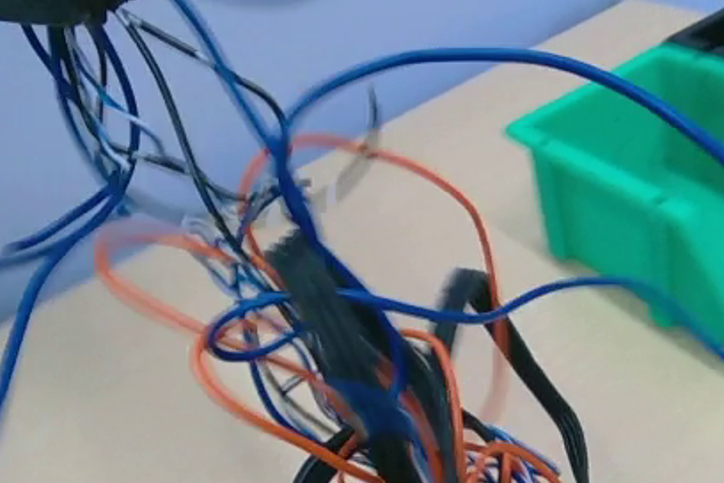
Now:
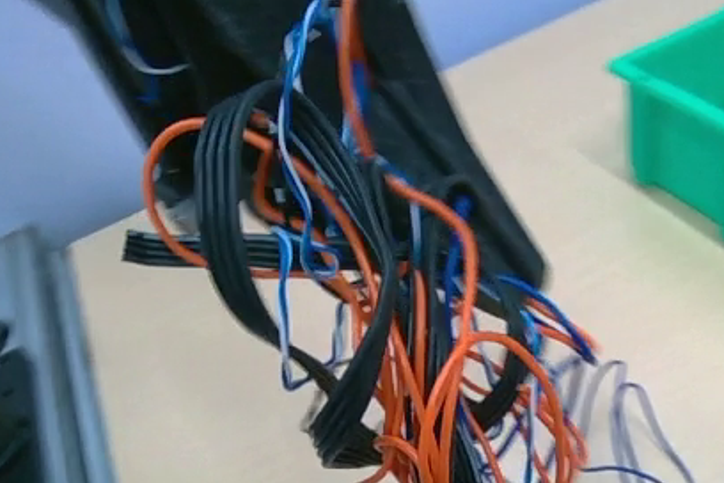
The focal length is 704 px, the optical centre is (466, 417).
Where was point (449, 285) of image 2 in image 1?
moved
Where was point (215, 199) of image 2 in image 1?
moved
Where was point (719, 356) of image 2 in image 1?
[654, 473]
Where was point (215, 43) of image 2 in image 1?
moved
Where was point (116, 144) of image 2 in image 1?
out of view
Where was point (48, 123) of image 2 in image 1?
out of view
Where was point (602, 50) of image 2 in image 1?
[519, 107]
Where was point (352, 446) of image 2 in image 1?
moved
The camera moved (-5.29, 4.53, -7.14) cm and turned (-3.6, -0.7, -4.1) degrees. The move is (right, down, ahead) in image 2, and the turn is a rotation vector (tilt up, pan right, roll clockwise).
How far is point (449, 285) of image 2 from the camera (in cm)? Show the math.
In image 1: it moved, so can't triangulate
Depth ≈ 15.0 cm
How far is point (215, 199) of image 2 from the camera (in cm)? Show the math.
In image 1: it moved, so can't triangulate
Depth ≈ 12.9 cm
